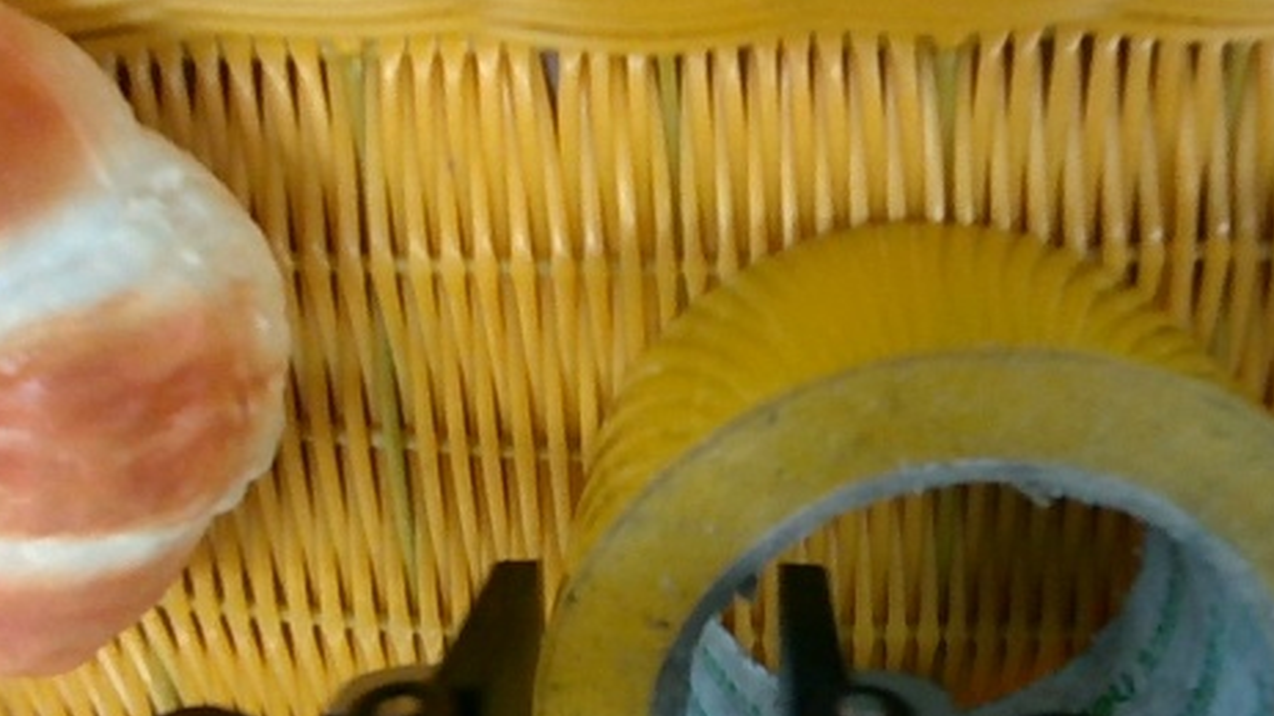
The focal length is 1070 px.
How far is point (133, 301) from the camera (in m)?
0.126
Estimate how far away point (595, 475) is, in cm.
14.9
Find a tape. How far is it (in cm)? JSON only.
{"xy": [989, 417], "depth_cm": 11.9}
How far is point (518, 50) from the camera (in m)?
0.156
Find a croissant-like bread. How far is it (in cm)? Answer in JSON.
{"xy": [26, 334], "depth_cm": 12.0}
